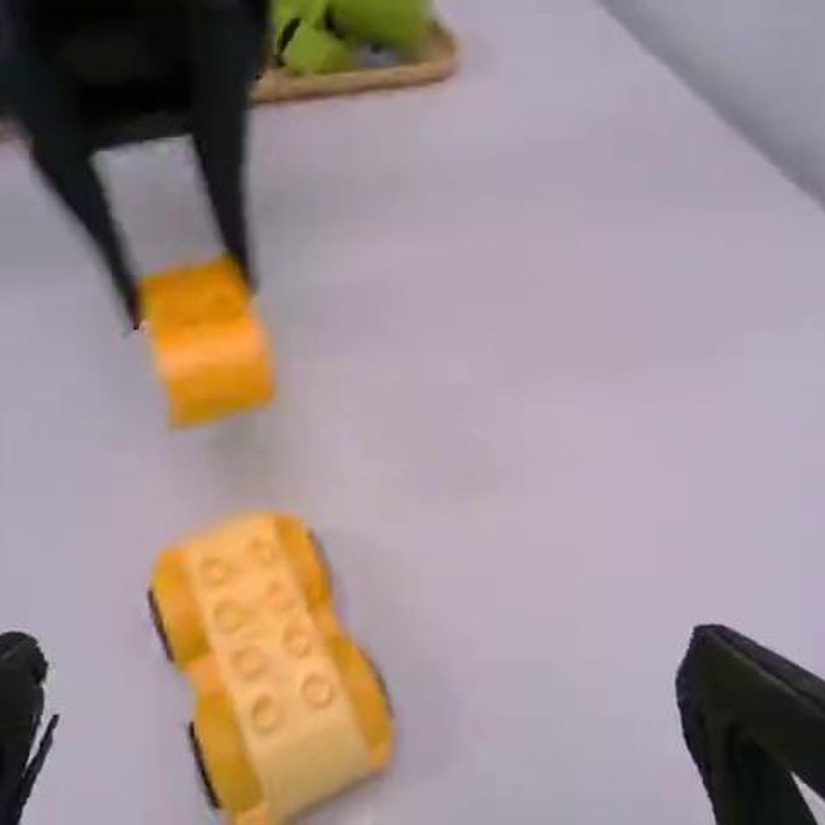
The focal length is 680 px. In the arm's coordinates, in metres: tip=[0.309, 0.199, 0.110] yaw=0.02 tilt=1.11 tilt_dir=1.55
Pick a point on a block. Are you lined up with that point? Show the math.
Block: pixel (207, 344)
Going straight down, the gripper lands at: (334, 803)
Error right in the picture ≈ -0.042 m
Error up in the picture ≈ 0.105 m
Picture right, in the arm's axes = (cos(yaw), sin(yaw)) = (cos(0.02), sin(0.02)) = (1.000, 0.020)
Picture up, in the arm's axes = (-sin(yaw), cos(yaw)) = (-0.020, 1.000)
Move = error right × picture right + error up × picture up = -0.042 × (1.000, 0.020) + 0.105 × (-0.020, 1.000) = (-0.044, 0.104) m
Target = tip + move = (0.309, 0.199) + (-0.044, 0.104) = (0.265, 0.303) m
Length of the move = √((-0.044)² + 0.104²) = 0.113 m
Lined up (within 0.02 m)? 0.113 ≥ 0.02, so no
